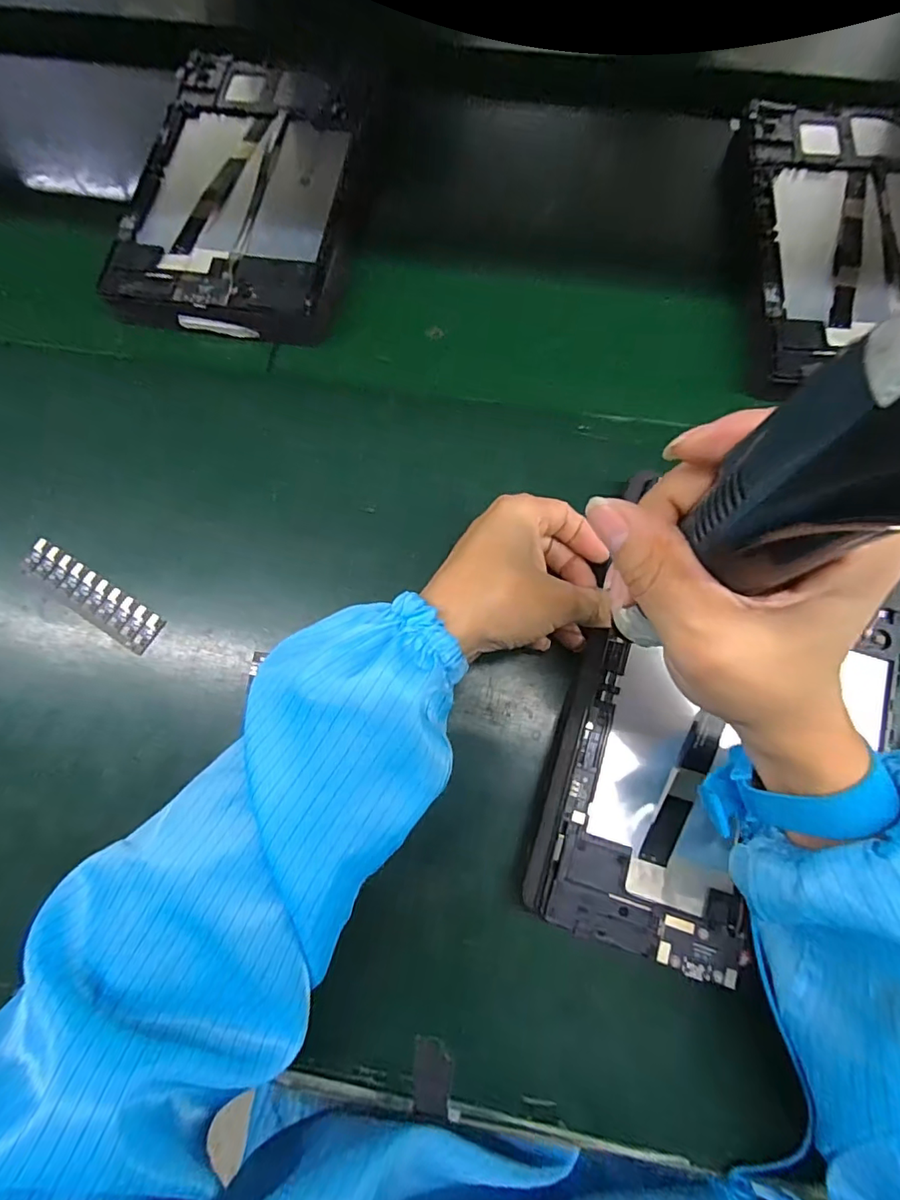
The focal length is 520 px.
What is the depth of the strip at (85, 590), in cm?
30.9
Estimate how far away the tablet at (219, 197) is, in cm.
36.9
